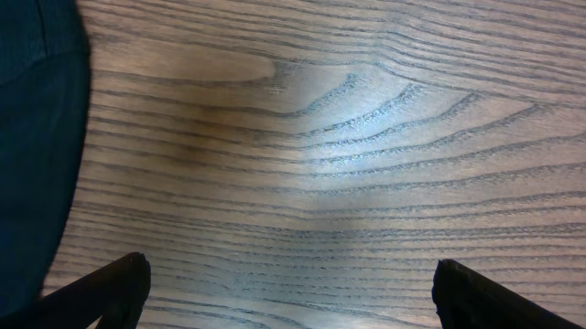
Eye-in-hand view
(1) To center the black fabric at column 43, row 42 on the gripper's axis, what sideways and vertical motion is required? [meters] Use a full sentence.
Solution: In gripper coordinates, pointing the fingers straight at the black fabric at column 43, row 42 calls for a shift of 0.110 meters left and 0.064 meters up.
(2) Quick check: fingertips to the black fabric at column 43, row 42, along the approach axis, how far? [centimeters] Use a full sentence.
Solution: The forward offset of the black fabric at column 43, row 42 from the gripper's fingertips along the approach axis is 7.0 centimeters.
